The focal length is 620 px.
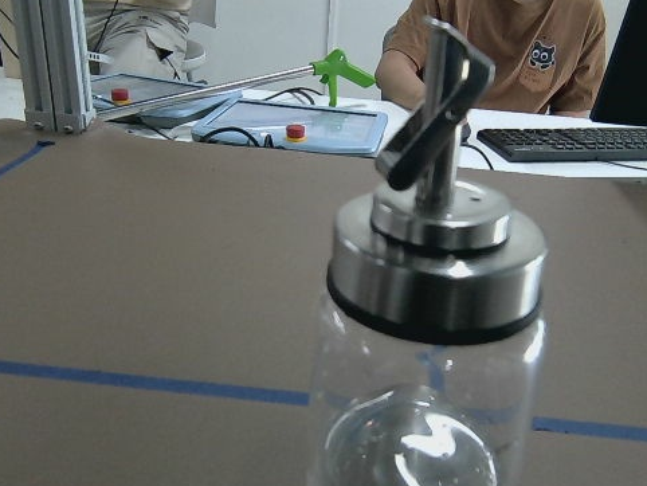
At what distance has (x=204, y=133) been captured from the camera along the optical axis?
98.0 cm

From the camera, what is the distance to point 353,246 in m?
0.137

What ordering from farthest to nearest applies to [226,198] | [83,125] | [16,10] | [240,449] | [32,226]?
[83,125], [16,10], [226,198], [32,226], [240,449]

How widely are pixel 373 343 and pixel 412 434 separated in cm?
2.6

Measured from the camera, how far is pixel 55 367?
0.349 meters

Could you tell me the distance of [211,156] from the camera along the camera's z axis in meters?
0.664

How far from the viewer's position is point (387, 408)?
144 mm

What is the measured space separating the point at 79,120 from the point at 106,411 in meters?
0.442

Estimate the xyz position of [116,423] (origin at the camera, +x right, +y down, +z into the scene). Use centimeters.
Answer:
(-10.3, 8.9, 31.4)

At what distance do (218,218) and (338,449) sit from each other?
394 mm

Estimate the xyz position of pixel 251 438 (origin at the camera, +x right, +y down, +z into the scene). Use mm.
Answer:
(-35, 96, 309)

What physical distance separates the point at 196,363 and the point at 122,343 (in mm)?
49

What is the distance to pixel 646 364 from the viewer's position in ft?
1.239

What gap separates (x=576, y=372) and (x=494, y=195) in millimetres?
262

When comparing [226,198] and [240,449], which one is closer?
[240,449]

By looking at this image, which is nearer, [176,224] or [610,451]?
[610,451]

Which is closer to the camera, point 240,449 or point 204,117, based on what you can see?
point 240,449

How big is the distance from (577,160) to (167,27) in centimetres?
113.5

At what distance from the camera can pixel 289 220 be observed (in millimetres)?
534

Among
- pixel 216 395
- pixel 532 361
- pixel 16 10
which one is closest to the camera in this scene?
pixel 532 361

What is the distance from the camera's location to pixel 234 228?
51.5cm

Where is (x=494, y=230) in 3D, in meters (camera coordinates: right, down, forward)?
(0.038, -0.003, 0.135)

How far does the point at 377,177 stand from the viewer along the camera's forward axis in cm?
63.8
